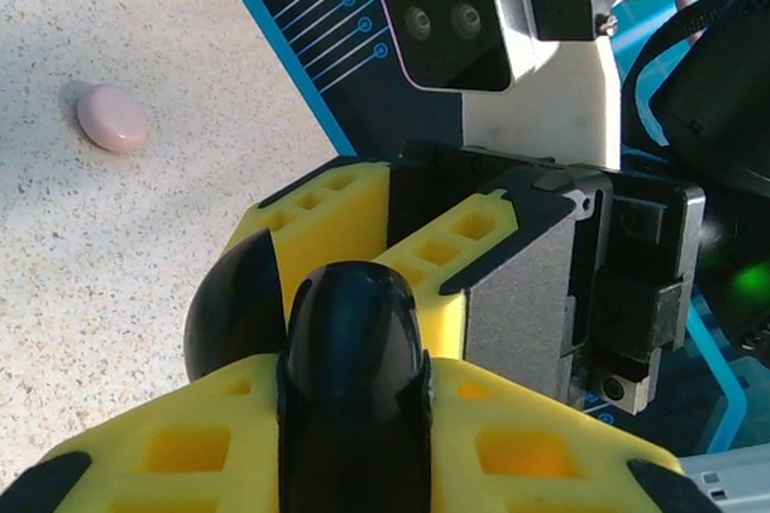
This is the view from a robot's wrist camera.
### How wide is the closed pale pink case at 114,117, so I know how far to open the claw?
Roughly 4.9 cm.

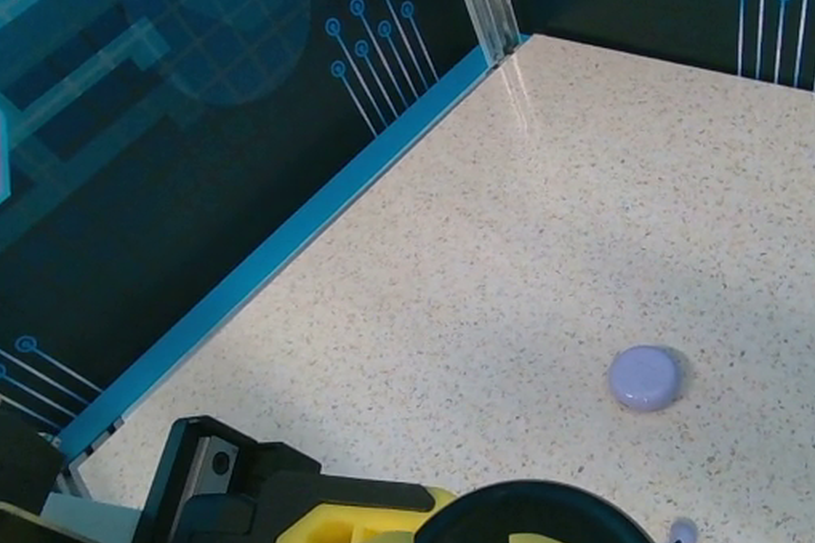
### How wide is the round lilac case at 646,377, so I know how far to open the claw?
Roughly 5.0 cm.

